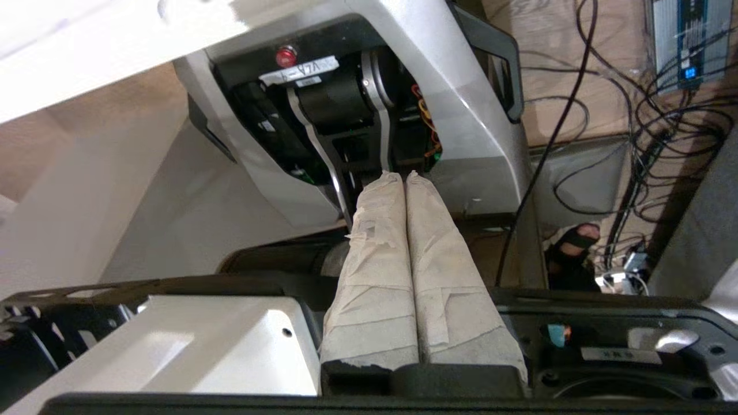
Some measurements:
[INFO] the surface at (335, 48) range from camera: 50.7 centimeters
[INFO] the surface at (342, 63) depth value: 54.6 centimeters
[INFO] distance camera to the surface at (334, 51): 51.3 centimeters
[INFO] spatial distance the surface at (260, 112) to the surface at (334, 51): 20.0 centimeters
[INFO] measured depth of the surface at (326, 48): 50.8 centimeters
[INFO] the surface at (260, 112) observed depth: 64.6 centimeters
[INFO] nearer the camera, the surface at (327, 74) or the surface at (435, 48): the surface at (435, 48)
